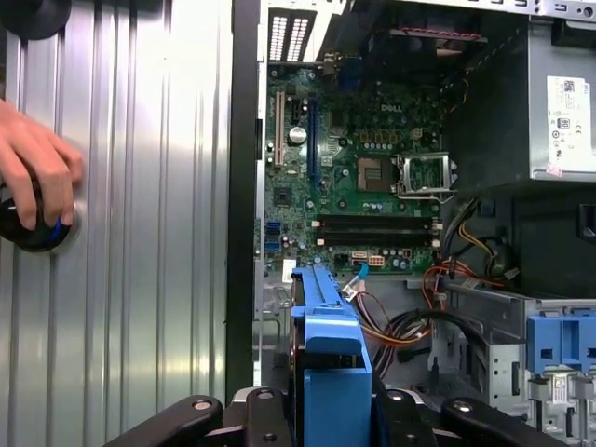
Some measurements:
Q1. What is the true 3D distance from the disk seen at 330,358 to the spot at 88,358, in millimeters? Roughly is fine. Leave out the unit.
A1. 407

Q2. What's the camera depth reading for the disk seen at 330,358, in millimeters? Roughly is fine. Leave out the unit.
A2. 116

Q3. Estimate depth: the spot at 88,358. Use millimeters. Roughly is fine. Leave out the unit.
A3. 418

